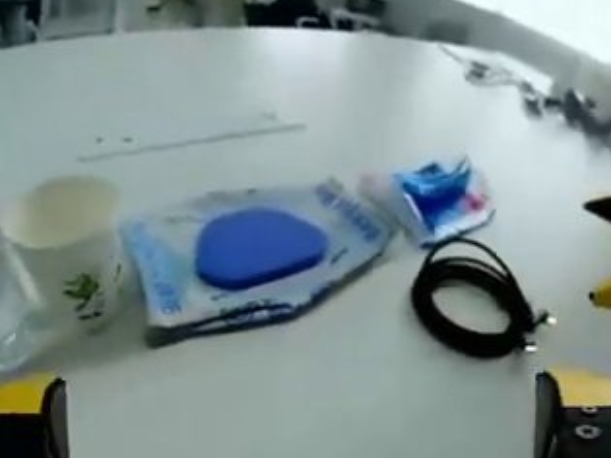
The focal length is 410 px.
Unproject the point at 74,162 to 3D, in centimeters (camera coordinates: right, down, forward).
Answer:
(-24.2, -6.8, 37.9)

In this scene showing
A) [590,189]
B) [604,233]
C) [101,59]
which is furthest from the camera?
[101,59]

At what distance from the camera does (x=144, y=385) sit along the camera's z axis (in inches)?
8.50

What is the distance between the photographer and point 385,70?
87.0 cm

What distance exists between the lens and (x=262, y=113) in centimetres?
54.9

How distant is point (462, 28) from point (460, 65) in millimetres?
1521

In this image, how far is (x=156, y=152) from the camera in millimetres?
421

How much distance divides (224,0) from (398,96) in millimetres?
2848

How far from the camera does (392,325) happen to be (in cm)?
29.0

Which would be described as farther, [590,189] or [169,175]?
[590,189]

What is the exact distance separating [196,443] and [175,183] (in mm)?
254

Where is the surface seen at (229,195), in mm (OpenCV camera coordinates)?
(-65, -29, 352)

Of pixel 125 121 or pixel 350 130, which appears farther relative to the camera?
pixel 350 130

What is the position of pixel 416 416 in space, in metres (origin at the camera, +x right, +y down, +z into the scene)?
(0.069, 0.117, 0.231)

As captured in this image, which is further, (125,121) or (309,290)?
(125,121)

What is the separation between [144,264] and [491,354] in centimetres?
25.6

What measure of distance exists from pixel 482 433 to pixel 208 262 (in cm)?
22.1

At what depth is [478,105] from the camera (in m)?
0.80

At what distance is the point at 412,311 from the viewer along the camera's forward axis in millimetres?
304

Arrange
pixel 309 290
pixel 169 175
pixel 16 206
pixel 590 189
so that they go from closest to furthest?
pixel 16 206, pixel 309 290, pixel 169 175, pixel 590 189

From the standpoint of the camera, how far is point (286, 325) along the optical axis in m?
0.27

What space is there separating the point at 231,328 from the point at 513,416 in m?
0.20

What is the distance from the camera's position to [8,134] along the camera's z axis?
1.315ft
